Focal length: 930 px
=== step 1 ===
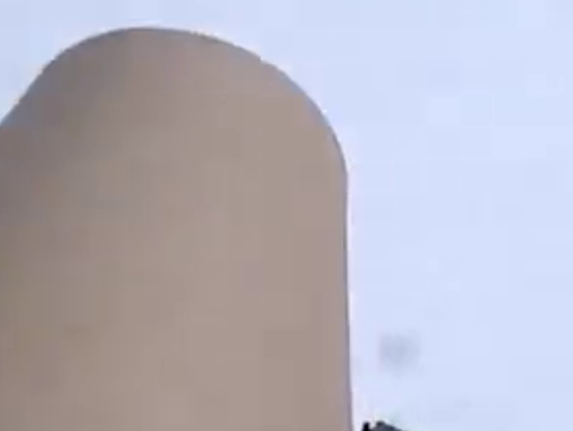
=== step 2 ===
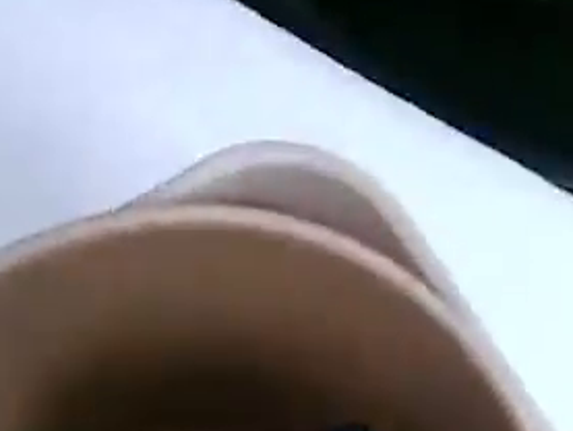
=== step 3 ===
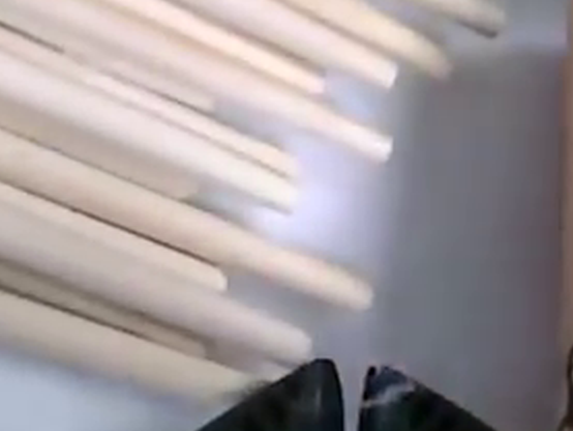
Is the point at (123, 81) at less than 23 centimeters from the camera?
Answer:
Yes.
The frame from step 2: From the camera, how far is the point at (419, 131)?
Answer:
Approximately 27.9 centimeters.
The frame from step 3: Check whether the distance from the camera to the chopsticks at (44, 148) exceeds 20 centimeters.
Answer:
No.
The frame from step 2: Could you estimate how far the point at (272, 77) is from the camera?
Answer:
Somewhere near 28.1 centimeters.
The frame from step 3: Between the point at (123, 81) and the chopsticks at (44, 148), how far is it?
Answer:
Around 1.3 centimeters, point to point.
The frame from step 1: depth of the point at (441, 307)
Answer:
I'd estimate 30.8 centimeters.
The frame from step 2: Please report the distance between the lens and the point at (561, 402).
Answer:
24.5 centimeters or so.
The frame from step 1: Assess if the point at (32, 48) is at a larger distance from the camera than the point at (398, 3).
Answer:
No.
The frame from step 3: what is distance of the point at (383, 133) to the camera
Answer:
Its depth is about 13.8 centimeters.
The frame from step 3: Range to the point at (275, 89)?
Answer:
Estimated at 13.3 centimeters.
